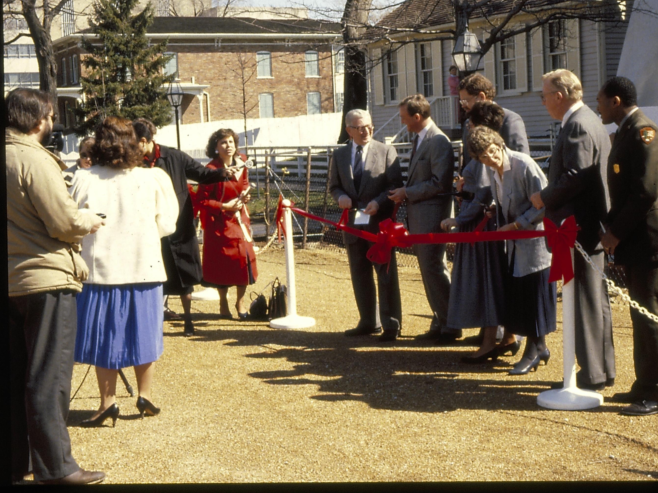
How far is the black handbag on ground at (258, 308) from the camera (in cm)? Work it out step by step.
Edge pixels: (261, 293), (261, 320)
True span ≈ 24.7 cm
Apparent span = 320 - 293 = 27 px
Focal length ≈ 900 px
Distance = focal length · true span / apparent span = 900 · 24.7 / 27 = 823.3 cm
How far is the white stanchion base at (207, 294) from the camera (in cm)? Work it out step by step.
Edge pixels: (191, 294), (218, 294)
True span ≈ 29.7 cm
Apparent span = 218 - 191 = 27 px
Distance = focal length · true span / apparent span = 900 · 29.7 / 27 = 990.0 cm
